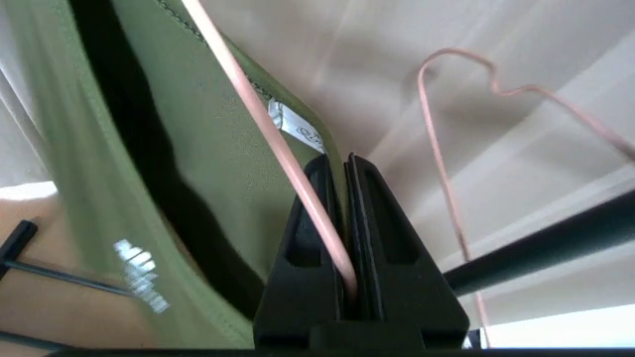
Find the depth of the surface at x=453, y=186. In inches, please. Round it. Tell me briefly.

Depth: 26in.

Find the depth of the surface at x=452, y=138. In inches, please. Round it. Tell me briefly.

Depth: 20in.

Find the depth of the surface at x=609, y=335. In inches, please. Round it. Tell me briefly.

Depth: 31in.

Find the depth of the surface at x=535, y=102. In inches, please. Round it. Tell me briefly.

Depth: 17in.

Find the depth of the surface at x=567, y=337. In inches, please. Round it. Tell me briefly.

Depth: 34in.

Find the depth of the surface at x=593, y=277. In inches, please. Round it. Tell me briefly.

Depth: 29in.

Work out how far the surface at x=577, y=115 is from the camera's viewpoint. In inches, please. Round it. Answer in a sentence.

The camera is 18in from the surface at x=577, y=115.

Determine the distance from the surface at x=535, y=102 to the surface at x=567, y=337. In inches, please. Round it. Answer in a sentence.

That's roughly 31in.

